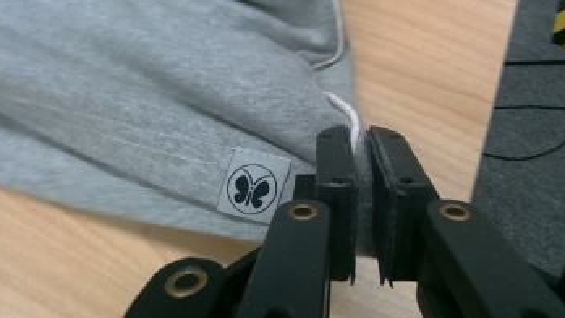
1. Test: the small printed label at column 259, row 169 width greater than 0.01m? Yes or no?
Yes
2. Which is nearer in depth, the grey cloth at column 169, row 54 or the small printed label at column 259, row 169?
The small printed label
